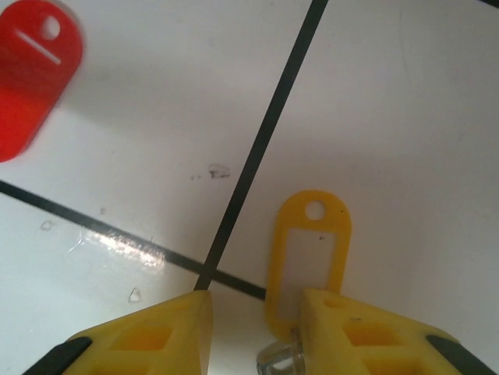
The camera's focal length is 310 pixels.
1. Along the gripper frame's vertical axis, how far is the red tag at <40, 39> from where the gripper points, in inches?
up 2.8
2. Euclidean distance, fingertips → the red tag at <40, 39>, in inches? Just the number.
3.8
